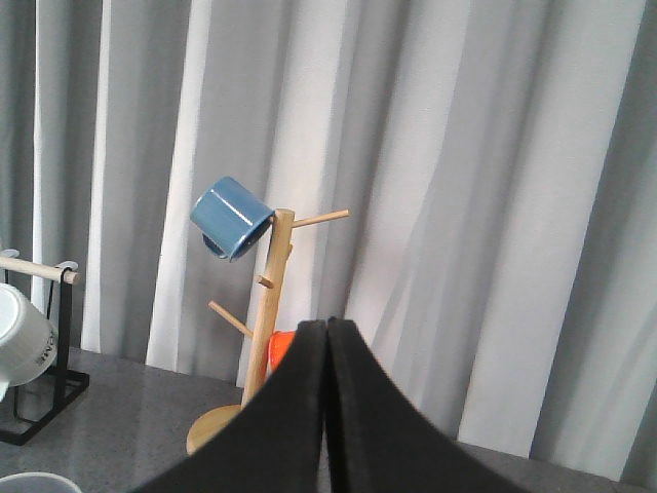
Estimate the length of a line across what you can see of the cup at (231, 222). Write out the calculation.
Physical span ≈ 7.4 cm
Opposite edges: (200, 197), (254, 240)
Span in the image = √((254 - 200)² + (240 - 197)²) = 69 px
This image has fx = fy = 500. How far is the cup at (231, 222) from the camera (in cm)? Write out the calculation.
Distance = focal length · physical span / span in the image = 500 · 7.4 / 69 = 53.6 cm
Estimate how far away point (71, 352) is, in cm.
72.9
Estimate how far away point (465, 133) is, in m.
0.597
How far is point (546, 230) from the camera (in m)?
0.598
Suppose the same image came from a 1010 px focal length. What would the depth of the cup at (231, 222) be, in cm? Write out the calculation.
Distance = focal length · physical span / span in the image = 1010 · 7.4 / 69 = 108.3 cm
